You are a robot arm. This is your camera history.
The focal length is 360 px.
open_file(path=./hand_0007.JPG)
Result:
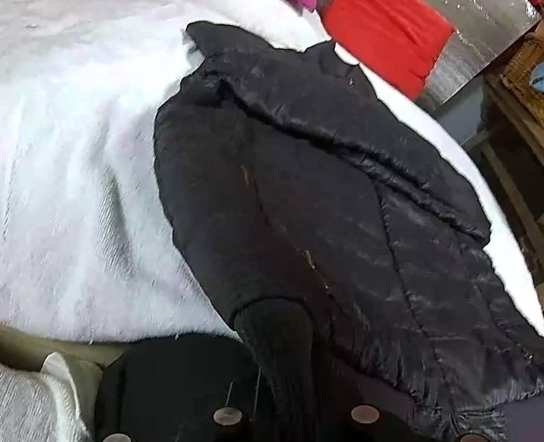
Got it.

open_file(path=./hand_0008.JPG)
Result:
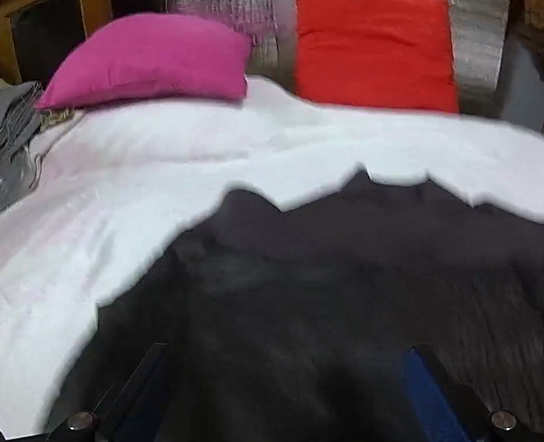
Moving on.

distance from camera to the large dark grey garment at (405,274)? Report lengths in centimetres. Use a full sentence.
From the lens, the large dark grey garment at (405,274) is about 24.3 cm away.

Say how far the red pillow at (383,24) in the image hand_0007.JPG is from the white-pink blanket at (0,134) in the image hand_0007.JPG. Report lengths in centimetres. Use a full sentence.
Measured point to point, the red pillow at (383,24) in the image hand_0007.JPG and the white-pink blanket at (0,134) in the image hand_0007.JPG are 100.3 cm apart.

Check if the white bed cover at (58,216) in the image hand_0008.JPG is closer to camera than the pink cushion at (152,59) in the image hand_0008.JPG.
Yep

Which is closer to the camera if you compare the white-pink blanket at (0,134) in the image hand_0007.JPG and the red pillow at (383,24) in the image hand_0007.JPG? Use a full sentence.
In the comparison between the white-pink blanket at (0,134) in the image hand_0007.JPG and the red pillow at (383,24) in the image hand_0007.JPG, the closer to the camera is the white-pink blanket.

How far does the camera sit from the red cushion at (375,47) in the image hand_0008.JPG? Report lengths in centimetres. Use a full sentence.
Judging by eye, the red cushion at (375,47) in the image hand_0008.JPG is 75.7 cm from the camera.

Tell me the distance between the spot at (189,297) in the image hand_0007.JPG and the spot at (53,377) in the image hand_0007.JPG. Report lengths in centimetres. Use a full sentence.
A straight line from the spot at (189,297) in the image hand_0007.JPG to the spot at (53,377) in the image hand_0007.JPG would be 9.9 cm long.

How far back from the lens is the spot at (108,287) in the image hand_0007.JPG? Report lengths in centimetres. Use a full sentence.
From the lens, the spot at (108,287) in the image hand_0007.JPG is about 20.0 cm away.

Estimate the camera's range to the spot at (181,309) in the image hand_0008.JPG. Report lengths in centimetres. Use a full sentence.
The range from the camera to the spot at (181,309) in the image hand_0008.JPG is 23.9 cm.

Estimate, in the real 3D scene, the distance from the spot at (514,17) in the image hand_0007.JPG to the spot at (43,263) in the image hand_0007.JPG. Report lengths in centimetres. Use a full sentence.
The real-world distance between the spot at (514,17) in the image hand_0007.JPG and the spot at (43,263) in the image hand_0007.JPG is approximately 139.8 cm.

